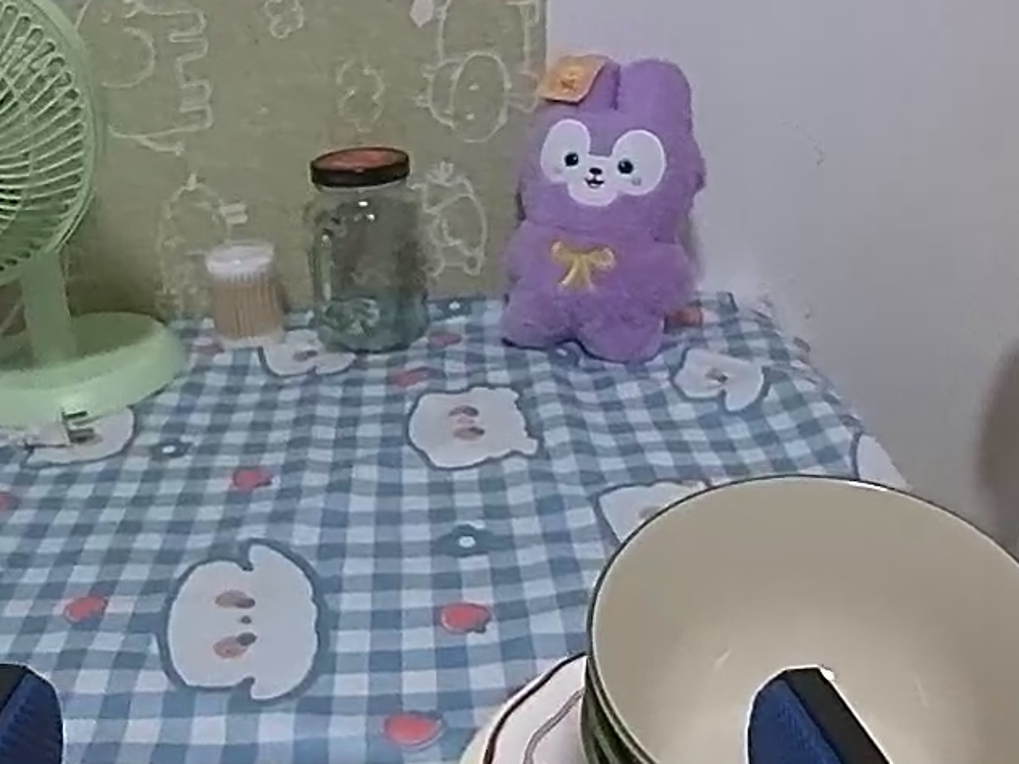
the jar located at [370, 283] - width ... 0.081 metres
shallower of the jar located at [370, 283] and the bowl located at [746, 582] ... The bowl
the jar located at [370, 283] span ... 0.149 metres
